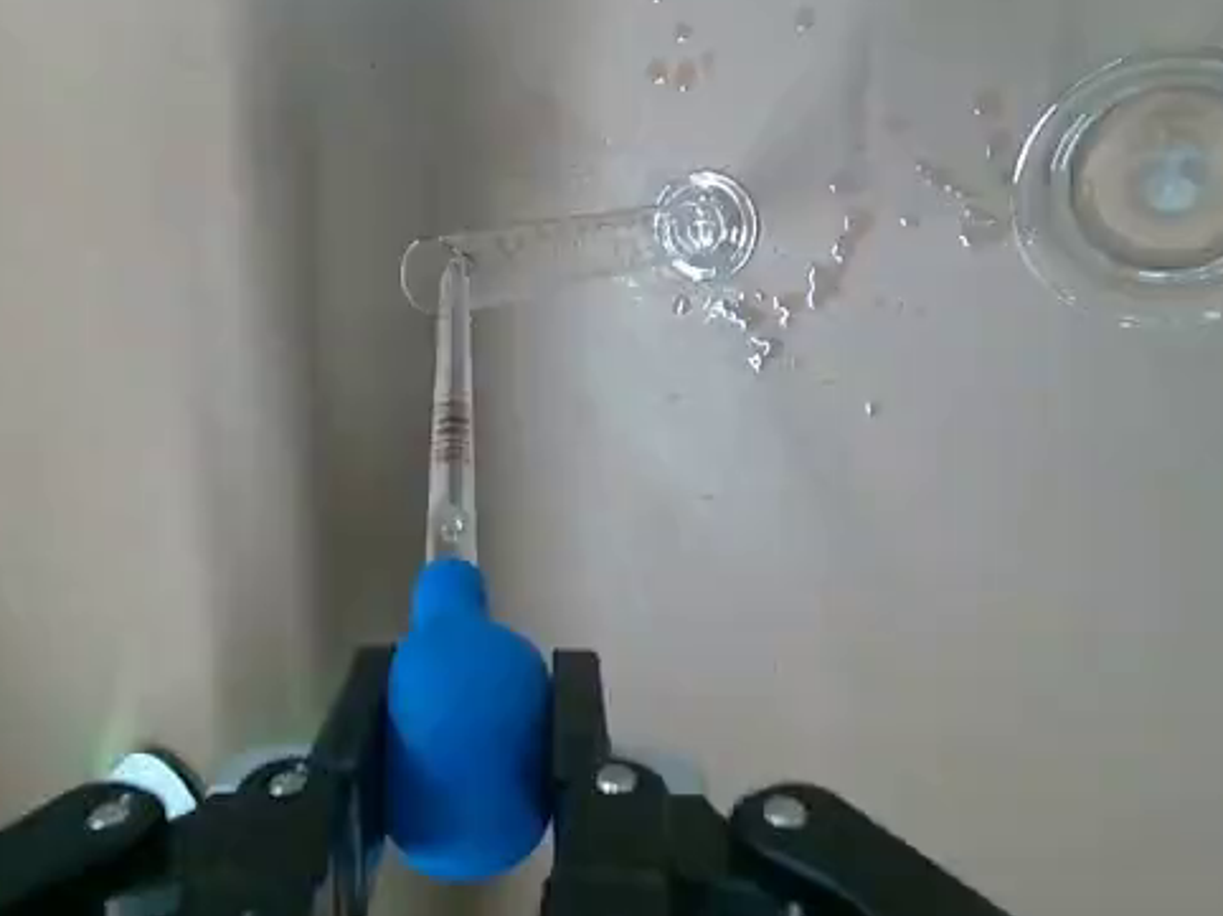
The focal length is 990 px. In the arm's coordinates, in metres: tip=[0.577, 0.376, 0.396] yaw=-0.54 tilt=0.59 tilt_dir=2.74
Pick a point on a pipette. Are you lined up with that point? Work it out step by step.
Pipette: pixel (457, 574)
Where the gripper would land: (965, 332)
Offset right in the image ≈ -0.008 m
Offset up in the image ≈ 0.016 m (as if seen from straight overhead; perspective puts the point's pixel below the landing spot)
Image right, in the arm's axes = (cos(yaw), sin(yaw)) = (cos(-0.54), sin(-0.54)) = (0.858, -0.514)
Image up, in the arm's axes = (-sin(yaw), cos(yaw)) = (0.514, 0.858)
Move = offset right * image right + offset up * image up = -0.008 * (0.858, -0.514) + 0.016 * (0.514, 0.858) = (0.001, 0.018) m
New position = tip + move = (0.577, 0.376) + (0.001, 0.018) = (0.578, 0.394) m
Distance to move = sqrt(0.001^2 + 0.018^2) = 0.018 m
Lined up (within 0.02 m)? 0.018 < 0.02, so yes
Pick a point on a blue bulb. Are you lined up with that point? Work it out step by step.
Blue bulb: pixel (463, 719)
Where the gripper would land: (965, 332)
Offset right in the image ≈ 0.014 m (as if seen from straight overhead; perspective puts the point's pixel left of the landing spot)
Offset up in the image ≈ 0.012 m (as if seen from straight overhead; perspective puts the point's pixel below the landing spot)
Image right, in the arm's axes = (cos(yaw), sin(yaw)) = (cos(-0.54), sin(-0.54)) = (0.858, -0.514)
Image up, in the arm's axes = (-sin(yaw), cos(yaw)) = (0.514, 0.858)
Move = offset right * image right + offset up * image up = 0.014 * (0.858, -0.514) + 0.012 * (0.514, 0.858) = (0.018, 0.003) m
New position = tip + move = (0.577, 0.376) + (0.018, 0.003) = (0.595, 0.379) m
Distance to move = sqrt(0.018^2 + 0.003^2) = 0.018 m
Lined up (within 0.02 m)? 0.018 < 0.02, so yes
